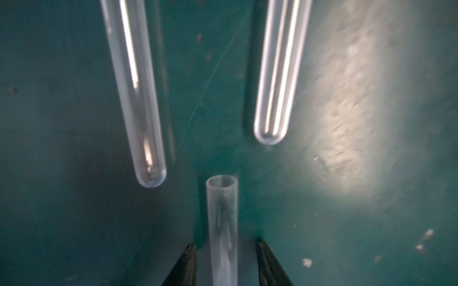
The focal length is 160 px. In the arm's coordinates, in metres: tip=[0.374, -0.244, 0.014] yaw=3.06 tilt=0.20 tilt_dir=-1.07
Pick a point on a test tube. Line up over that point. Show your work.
Test tube: pixel (124, 16)
Where the gripper would land: (226, 246)
Error right in the image ~ -0.040 m
Error up in the image ~ 0.108 m
Image right, in the arm's axes = (cos(yaw), sin(yaw)) = (cos(3.06), sin(3.06)) = (-0.997, 0.082)
Image up, in the arm's axes = (-sin(yaw), cos(yaw)) = (-0.082, -0.997)
Move = error right * image right + error up * image up = -0.040 * (-0.997, 0.082) + 0.108 * (-0.082, -0.997) = (0.031, -0.111) m
Goal = tip + move = (0.374, -0.244) + (0.031, -0.111) = (0.405, -0.355) m
Length of the move = sqrt(0.031**2 + (-0.111)**2) = 0.115 m
Already lined up (within 0.02 m)? 0.115 >= 0.02, so no
